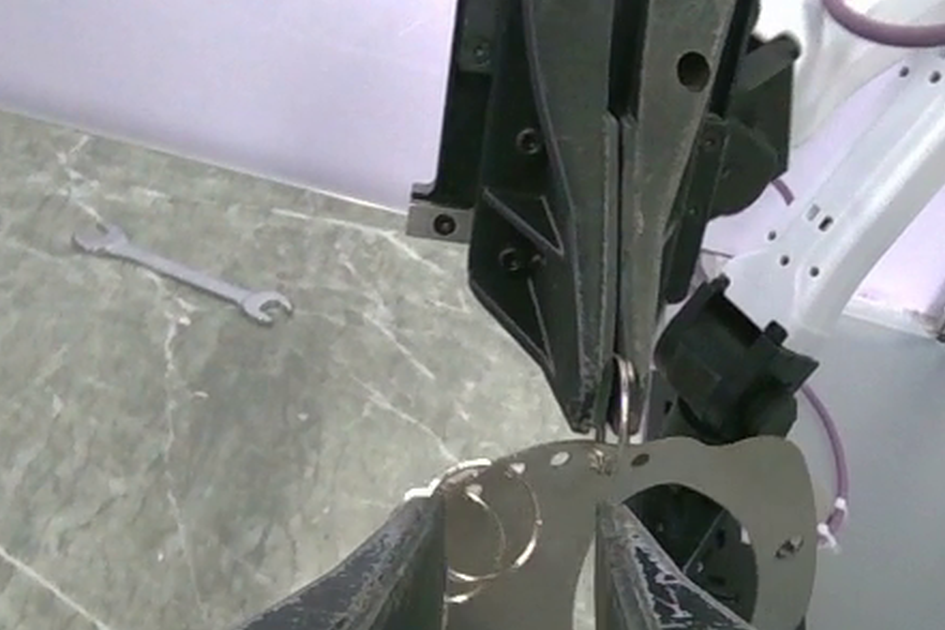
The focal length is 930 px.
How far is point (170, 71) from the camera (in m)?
0.796
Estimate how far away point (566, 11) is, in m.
0.195
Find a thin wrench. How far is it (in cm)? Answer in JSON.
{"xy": [108, 243], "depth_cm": 68.4}
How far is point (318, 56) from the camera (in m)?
0.773
